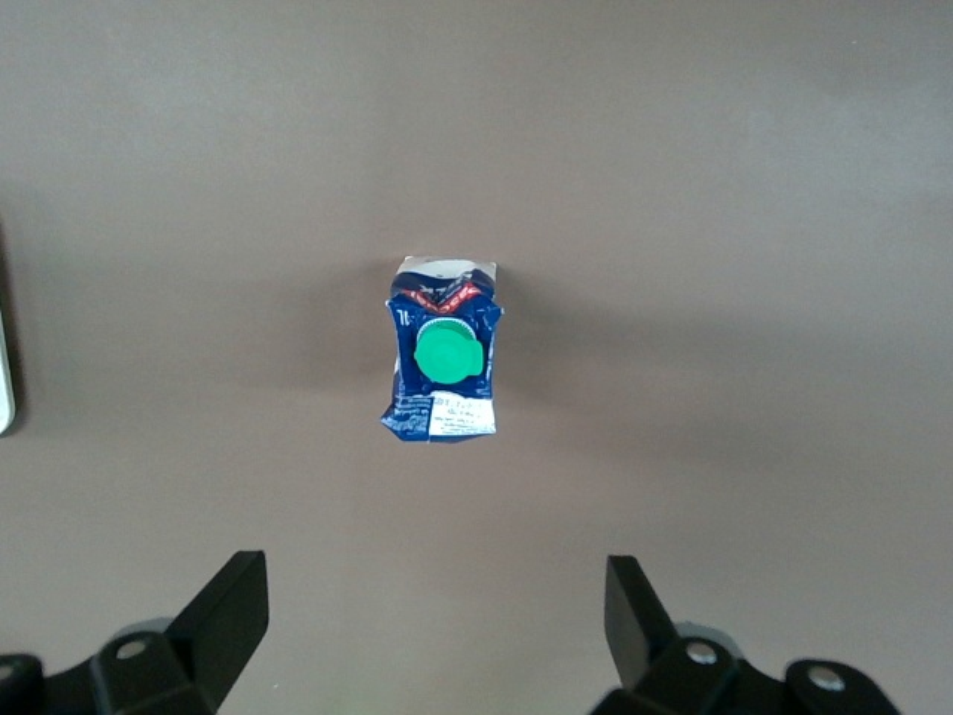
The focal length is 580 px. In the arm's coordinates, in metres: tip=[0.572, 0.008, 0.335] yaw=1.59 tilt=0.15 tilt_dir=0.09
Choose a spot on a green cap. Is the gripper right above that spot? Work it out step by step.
Green cap: pixel (448, 353)
Where the gripper would land: (453, 402)
Gap right in the picture: about -0.001 m
Gap up in the picture: about 0.028 m
Picture right, in the arm's axes = (cos(yaw), sin(yaw)) = (cos(1.59), sin(1.59)) = (-0.019, 1.000)
Picture up, in the arm's axes = (-sin(yaw), cos(yaw)) = (-1.000, -0.019)
Move = gap right * picture right + gap up * picture up = -0.001 * (-0.019, 1.000) + 0.028 * (-1.000, -0.019) = (-0.028, -0.002) m
Target = tip + move = (0.572, 0.008) + (-0.028, -0.002) = (0.544, 0.006) m
Length of the move = sqrt((-0.028)^2 + (-0.002)^2) = 0.028 m
Lined up (within 0.02 m)? 0.028 >= 0.02, so no
